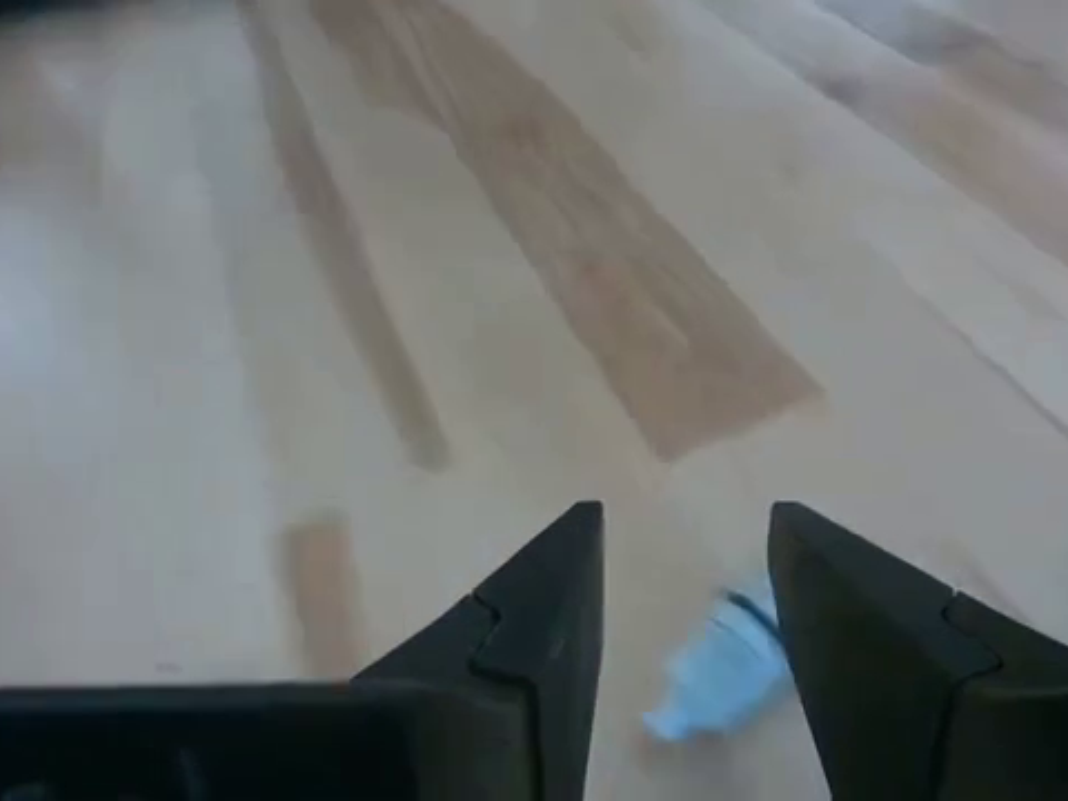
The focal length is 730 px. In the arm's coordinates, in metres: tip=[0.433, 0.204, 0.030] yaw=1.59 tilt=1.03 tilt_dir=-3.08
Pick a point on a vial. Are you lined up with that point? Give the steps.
Vial: pixel (717, 659)
Where the gripper would land if lowered vertically: (686, 639)
Gap right in the picture ~ 0.005 m
Gap up in the picture ~ -0.010 m
Picture right, in the arm's axes = (cos(yaw), sin(yaw)) = (cos(1.59), sin(1.59)) = (-0.019, 1.000)
Picture up, in the arm's axes = (-sin(yaw), cos(yaw)) = (-1.000, -0.019)
Move = gap right * picture right + gap up * picture up = 0.005 * (-0.019, 1.000) + (-0.010) * (-1.000, -0.019) = (0.010, 0.005) m
Target = tip + move = (0.433, 0.204) + (0.010, 0.005) = (0.443, 0.209) m
Length of the move = sqrt(0.010**2 + 0.005**2) = 0.011 m
Lined up (within 0.02 m)? 0.011 < 0.02, so yes
